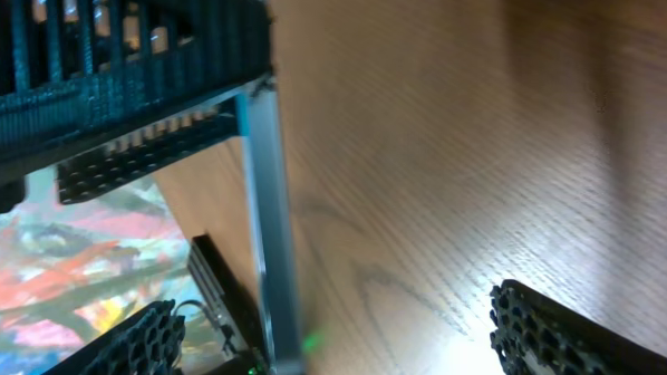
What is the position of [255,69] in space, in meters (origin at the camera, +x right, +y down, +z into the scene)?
(-0.015, -0.023, 0.070)

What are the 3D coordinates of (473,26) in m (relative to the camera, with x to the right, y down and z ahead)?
(0.077, -0.088, 0.199)

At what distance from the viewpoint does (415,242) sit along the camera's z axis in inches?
9.72

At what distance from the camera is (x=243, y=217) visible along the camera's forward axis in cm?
41.3

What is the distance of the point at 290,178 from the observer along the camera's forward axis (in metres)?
0.339

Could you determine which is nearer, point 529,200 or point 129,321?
point 129,321

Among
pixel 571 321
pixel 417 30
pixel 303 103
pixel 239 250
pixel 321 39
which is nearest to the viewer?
pixel 571 321

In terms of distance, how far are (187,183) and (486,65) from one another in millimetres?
447

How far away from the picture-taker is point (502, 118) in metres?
0.196

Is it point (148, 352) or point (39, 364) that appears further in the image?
point (39, 364)

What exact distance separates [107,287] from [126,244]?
15.2 centimetres

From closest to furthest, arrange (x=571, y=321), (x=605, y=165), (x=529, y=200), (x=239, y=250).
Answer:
(x=571, y=321)
(x=605, y=165)
(x=529, y=200)
(x=239, y=250)

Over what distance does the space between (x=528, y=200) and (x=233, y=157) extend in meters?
0.315

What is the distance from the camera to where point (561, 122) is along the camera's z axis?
0.175m

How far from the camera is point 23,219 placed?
697mm

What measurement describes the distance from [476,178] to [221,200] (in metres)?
0.330

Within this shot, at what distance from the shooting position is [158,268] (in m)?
1.020

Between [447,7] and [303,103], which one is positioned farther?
[303,103]

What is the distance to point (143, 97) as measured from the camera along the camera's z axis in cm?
6.0

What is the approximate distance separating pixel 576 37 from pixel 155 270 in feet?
3.599

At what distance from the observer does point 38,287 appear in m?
0.813

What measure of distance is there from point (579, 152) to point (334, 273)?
0.203m

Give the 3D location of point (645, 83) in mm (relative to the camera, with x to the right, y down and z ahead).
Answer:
(129, -43, 153)
